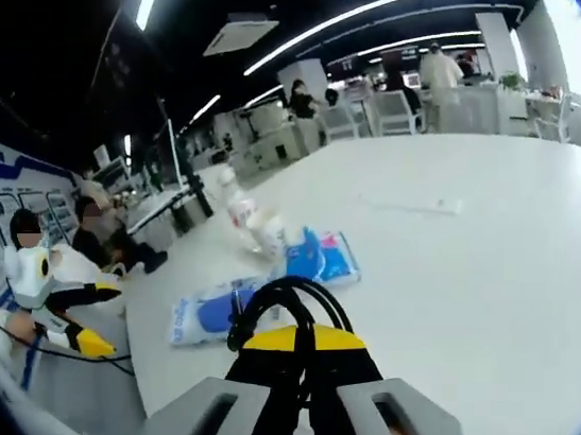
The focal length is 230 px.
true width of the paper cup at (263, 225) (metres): 0.056
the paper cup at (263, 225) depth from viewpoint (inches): 14.8
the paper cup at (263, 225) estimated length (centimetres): 9.6
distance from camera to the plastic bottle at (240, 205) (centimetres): 41.7
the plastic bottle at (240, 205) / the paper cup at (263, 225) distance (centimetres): 7.7
